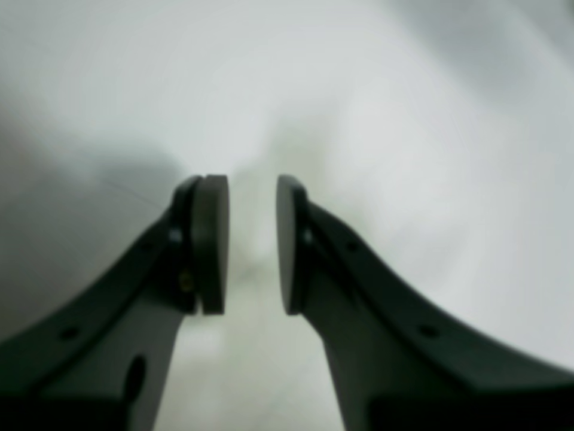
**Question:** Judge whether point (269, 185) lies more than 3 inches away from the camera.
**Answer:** Yes.

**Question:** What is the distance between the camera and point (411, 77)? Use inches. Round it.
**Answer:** Approx. 9 inches.

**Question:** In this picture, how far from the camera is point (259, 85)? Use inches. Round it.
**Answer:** Approx. 8 inches.

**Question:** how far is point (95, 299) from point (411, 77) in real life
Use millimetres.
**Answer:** Approx. 224 millimetres.

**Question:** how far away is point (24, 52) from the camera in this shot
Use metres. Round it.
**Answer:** Approx. 0.18 metres.

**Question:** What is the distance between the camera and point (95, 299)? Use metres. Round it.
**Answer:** Approx. 0.06 metres.

